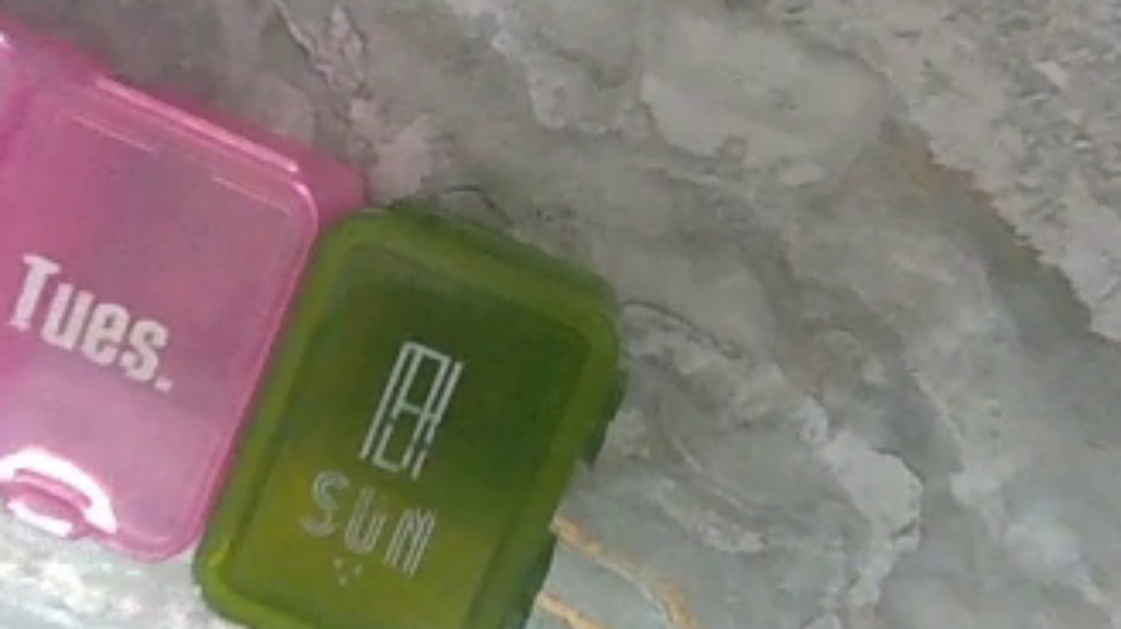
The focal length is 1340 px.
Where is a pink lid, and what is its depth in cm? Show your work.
Pixel: (138, 237)
Edges: (15, 509), (207, 120)
Apparent size = √((207 - 15)² + (509 - 120)²) = 434 px
Actual size ≈ 4.1 cm
Depth = focal length × actual size / apparent size = 1340 × 4.1 / 434 = 12.7 cm
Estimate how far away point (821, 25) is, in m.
0.14
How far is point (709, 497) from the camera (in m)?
0.14
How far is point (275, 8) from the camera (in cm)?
13.9
